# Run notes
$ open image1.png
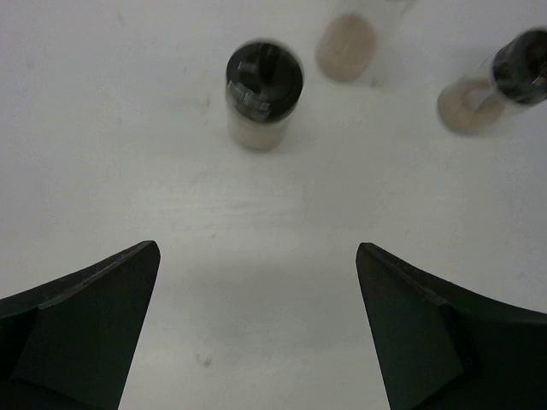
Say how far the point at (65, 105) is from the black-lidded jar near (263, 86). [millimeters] 234
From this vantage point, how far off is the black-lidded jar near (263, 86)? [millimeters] 274
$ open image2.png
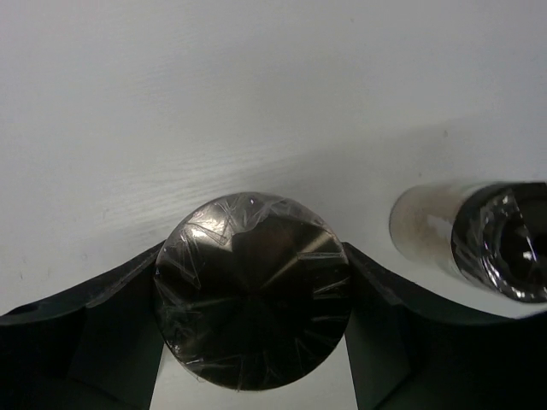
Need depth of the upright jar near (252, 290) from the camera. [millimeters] 106
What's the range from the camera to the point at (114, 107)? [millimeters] 251
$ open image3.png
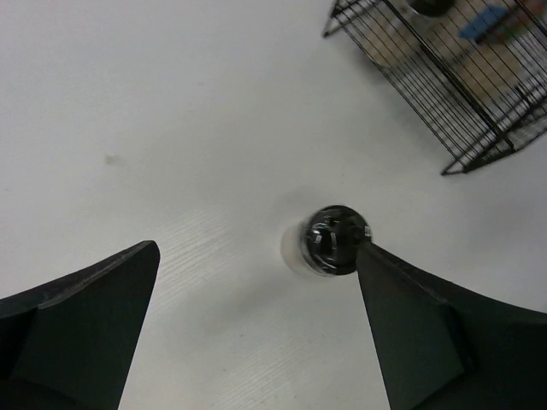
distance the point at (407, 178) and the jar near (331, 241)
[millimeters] 202
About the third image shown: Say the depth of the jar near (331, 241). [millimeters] 288
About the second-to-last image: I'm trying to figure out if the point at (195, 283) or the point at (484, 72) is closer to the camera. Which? point at (195, 283)
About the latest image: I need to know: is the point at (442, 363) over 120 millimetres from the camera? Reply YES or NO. NO
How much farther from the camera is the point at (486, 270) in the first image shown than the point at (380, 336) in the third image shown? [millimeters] 267
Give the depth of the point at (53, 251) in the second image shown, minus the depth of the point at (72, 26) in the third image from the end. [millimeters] -119
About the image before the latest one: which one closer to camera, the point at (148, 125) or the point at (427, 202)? point at (427, 202)
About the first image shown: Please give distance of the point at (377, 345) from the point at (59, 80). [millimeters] 410
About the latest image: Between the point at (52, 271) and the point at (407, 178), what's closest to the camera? point at (52, 271)
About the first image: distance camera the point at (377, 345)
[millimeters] 124
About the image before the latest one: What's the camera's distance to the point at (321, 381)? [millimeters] 268
